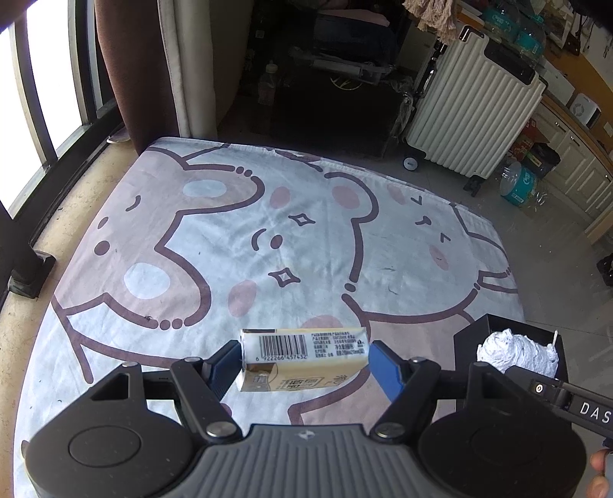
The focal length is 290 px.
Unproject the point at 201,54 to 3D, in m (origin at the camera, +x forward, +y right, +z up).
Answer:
(0.310, -0.157, 0.339)

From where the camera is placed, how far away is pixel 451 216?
1.582 ft

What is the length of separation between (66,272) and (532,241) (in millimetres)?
1369

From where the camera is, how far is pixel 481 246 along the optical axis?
46.7cm

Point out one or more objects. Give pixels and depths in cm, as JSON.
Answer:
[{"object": "cartoon bear blanket", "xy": [267, 229], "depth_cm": 37.3}, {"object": "dark trunk", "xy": [329, 107], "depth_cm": 66.7}, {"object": "box", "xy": [471, 329], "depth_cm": 31.2}, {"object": "white ribbed suitcase", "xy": [471, 111], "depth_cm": 64.2}]

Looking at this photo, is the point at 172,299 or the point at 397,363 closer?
the point at 397,363

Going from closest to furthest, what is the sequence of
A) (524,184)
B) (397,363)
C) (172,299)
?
(397,363) < (172,299) < (524,184)

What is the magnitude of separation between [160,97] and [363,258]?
41.7 cm

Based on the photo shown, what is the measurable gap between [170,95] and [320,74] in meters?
0.429

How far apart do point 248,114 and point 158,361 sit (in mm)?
769

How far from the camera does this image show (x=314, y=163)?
0.460 metres

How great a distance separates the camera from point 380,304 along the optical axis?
349 mm

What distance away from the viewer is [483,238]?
482 mm

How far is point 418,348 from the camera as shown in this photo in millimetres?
326

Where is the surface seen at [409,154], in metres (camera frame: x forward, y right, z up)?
(0.827, 0.340, 0.408)

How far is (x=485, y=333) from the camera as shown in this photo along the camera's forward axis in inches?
11.17

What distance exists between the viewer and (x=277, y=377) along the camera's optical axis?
0.439 ft

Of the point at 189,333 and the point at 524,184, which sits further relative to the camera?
the point at 524,184
